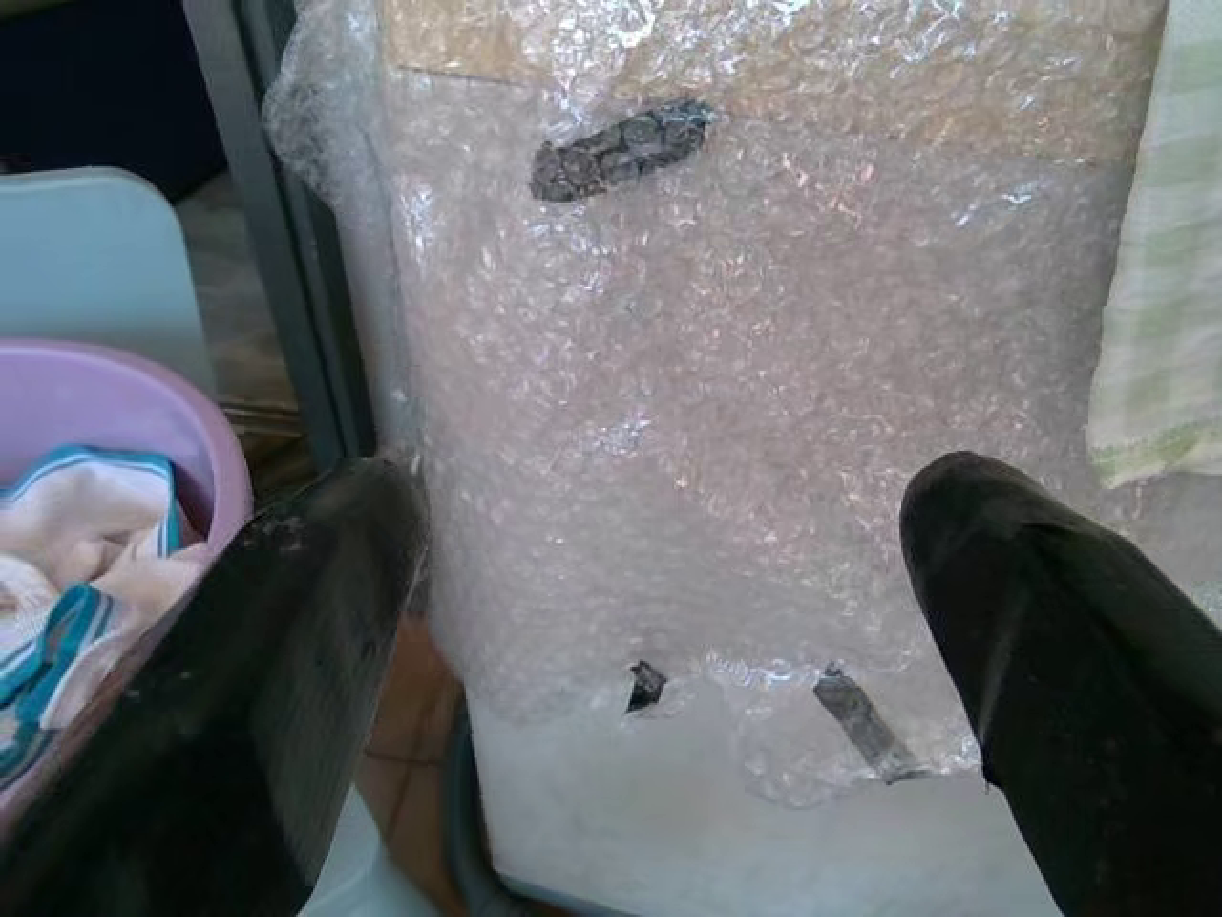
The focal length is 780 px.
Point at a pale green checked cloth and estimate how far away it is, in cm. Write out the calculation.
Location: (1156, 400)
Edges: (1155, 81), (1155, 474)
Size in the image = 474 - 81 = 393 px
Actual size ≈ 10.7 cm
Depth = focal length × actual size / size in the image = 780 × 10.7 / 393 = 21.2 cm
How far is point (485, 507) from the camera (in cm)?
30.1
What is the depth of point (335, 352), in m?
0.91
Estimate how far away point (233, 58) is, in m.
0.70
